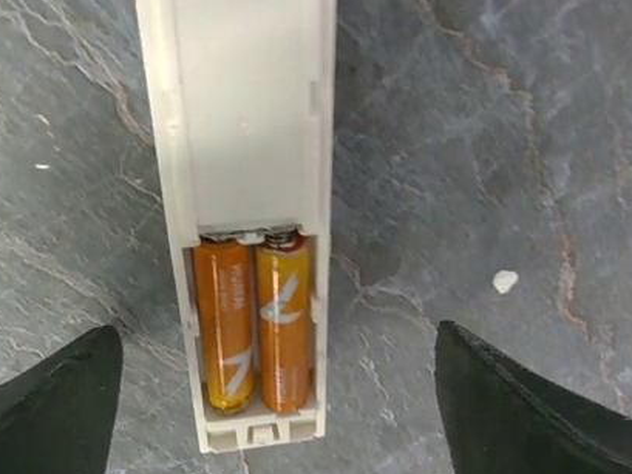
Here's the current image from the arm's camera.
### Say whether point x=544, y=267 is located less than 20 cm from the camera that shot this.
Yep.

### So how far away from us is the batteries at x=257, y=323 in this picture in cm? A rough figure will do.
13

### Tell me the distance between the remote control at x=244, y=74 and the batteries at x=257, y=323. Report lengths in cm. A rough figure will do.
5

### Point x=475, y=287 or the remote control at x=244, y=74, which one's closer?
remote control at x=244, y=74

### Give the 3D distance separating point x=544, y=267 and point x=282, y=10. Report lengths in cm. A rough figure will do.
10

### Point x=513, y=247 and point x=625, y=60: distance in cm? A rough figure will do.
5

